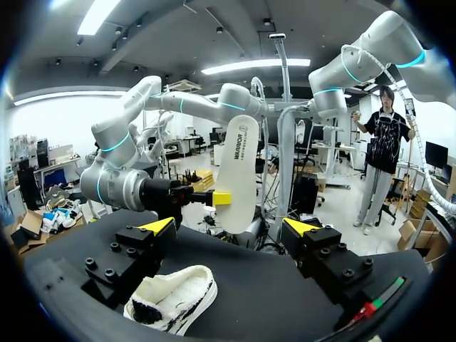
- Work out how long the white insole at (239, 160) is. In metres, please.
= 0.246
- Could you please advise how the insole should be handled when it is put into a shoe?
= Hold it gently but securely, line its toe end up with the shoe's opening, and slide it in slowly without creasing it.
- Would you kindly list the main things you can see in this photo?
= I can see white robot arms, black grippers with yellow tips, an insole, a white shoe, a dark table, a standing person, cardboard boxes and office chairs.
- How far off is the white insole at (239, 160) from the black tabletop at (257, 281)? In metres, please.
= 0.264
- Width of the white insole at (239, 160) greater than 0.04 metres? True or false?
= True.
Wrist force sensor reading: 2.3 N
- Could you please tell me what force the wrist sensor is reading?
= It reads 2.3 N.
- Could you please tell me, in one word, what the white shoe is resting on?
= Table
